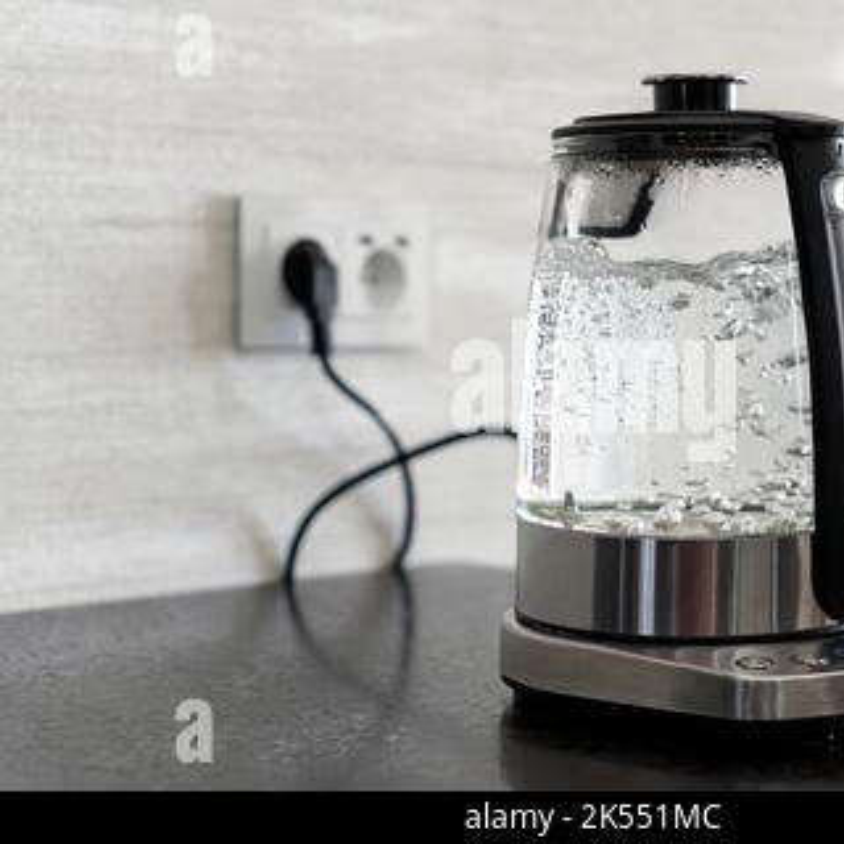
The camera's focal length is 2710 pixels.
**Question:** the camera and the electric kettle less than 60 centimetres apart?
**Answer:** No

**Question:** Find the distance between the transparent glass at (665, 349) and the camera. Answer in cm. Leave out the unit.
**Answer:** 107

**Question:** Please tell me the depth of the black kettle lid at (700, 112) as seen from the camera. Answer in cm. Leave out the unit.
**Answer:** 104

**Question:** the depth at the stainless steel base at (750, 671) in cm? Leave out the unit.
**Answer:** 100

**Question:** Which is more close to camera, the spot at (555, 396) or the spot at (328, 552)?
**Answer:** spot at (555, 396)

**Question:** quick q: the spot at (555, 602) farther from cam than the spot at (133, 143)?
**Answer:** No

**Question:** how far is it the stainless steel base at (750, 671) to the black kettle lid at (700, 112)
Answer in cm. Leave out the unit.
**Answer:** 22

